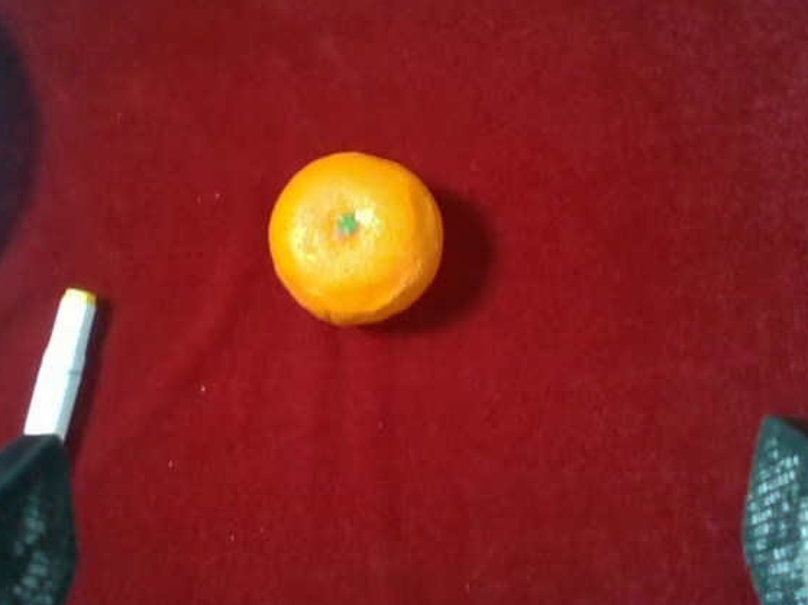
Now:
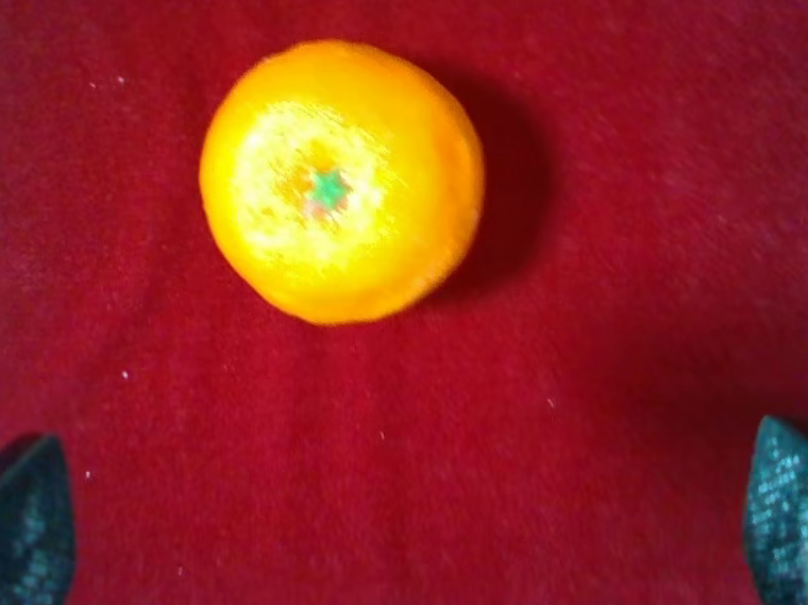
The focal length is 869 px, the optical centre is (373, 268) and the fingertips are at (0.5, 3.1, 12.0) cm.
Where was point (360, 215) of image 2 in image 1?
[366, 237]
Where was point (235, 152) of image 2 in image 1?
[292, 208]
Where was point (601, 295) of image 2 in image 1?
[525, 321]
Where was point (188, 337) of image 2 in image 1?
[248, 360]
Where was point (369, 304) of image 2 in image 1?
[372, 299]
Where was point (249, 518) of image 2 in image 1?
[285, 494]
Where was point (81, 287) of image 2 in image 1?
[178, 329]
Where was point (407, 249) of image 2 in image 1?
[395, 258]
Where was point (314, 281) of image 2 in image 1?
[338, 277]
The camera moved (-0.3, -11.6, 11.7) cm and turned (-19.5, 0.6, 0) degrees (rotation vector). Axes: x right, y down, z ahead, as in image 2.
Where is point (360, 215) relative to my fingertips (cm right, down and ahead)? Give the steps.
Match in image 1: (366, 237)
Lens distortion: small
With the camera's turn undone = (366, 237) rotated by (19.5, -0.6, 0) degrees = (356, -75)
Shift in y = -75 − 215 = -290 px
Pixels from centre = -75 − 268 = -343 px
Depth = (focal length × move down − pixels from centre × move ahead) ÷ shift = (869 × (-11.6) − (-343) × 11.7) ÷ (-290) = (-10080.4 − (-4013.1)) ÷ (-290) = -6067.3 ÷ (-290) = 20.9 cm
Right of the camera = (x − centre x) × depth ÷ focal length = (360 − 373) × 20.9 ÷ 869 = -0.3 cm
Down from the camera = (y − centre y) × depth ÷ focal length = (215 − 268) × 20.9 ÷ 869 = -1.3 cm
Offset = (right, down, depth) − fingertips = (-0.3, -1.3, 20.9) − (0.5, 3.1, 12.0) = (-0.8, -4.4, 8.9) cm
Between the fingers? no
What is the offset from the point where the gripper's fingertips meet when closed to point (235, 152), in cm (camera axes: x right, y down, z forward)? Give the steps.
Match in image 1: (292, 208)
Lens distortion: small
With the camera's turn undone = (292, 208) rotated by (19.5, -0.6, 0) degrees = (275, -109)
Shift in y = -109 − 152 = -261 px
Pixels from centre = -109 − 268 = -377 px
Depth = (focal length × move down − pixels from centre × move ahead) ÷ shift = (869 × (-11.6) − (-377) × 11.7) ÷ (-261) = (-10080.4 − (-4410.9)) ÷ (-261) = -5669.5 ÷ (-261) = 21.7 cm
Right of the camera = (x − centre x) × depth ÷ focal length = (235 − 373) × 21.7 ÷ 869 = -3.4 cm
Down from the camera = (y − centre y) × depth ÷ focal length = (152 − 268) × 21.7 ÷ 869 = -2.9 cm
Offset = (right, down, depth) − fingertips = (-3.4, -2.9, 21.7) − (0.5, 3.1, 12.0) = (-3.9, -6.0, 9.7) cm
Between the fingers? no
